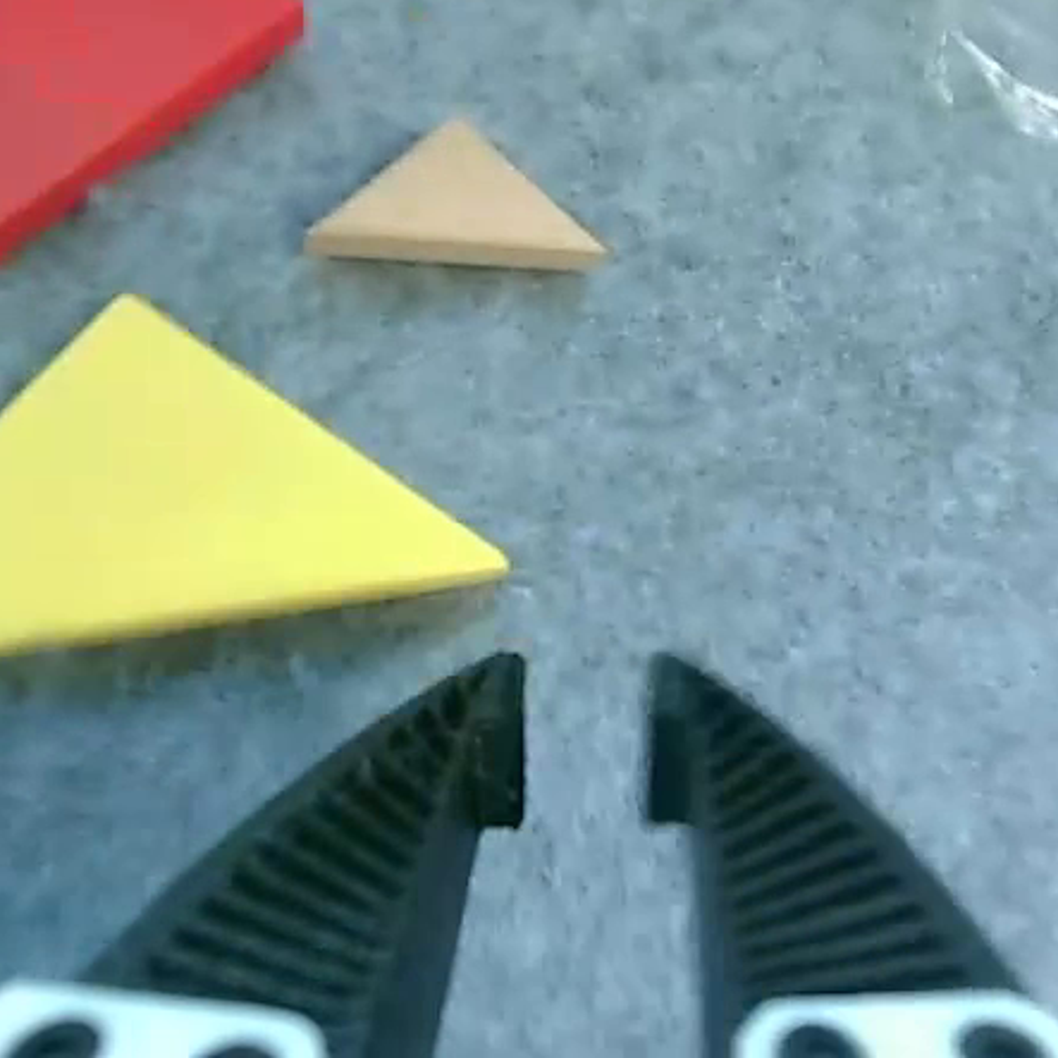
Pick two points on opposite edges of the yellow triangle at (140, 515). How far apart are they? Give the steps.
Actual size ≈ 4.8 cm
Edge pixels: (108, 308), (158, 632)
Size in pixels = √((158 − 108)² + (632 − 308)²) = 328 px
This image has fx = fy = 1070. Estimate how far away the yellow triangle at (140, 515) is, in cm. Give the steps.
Distance = focal length × actual size / size in pixels = 1070 × 4.8 / 328 = 15.7 cm
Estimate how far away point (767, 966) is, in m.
0.083
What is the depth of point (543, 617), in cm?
17.0
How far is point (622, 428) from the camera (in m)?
0.185
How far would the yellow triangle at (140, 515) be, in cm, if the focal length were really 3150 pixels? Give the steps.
Distance = focal length × actual size / size in pixels = 3150 × 4.8 / 328 = 46.1 cm
